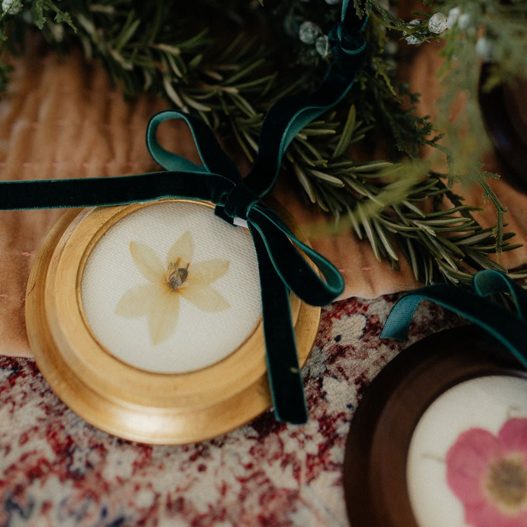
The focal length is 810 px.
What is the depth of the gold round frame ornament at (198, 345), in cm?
26.1
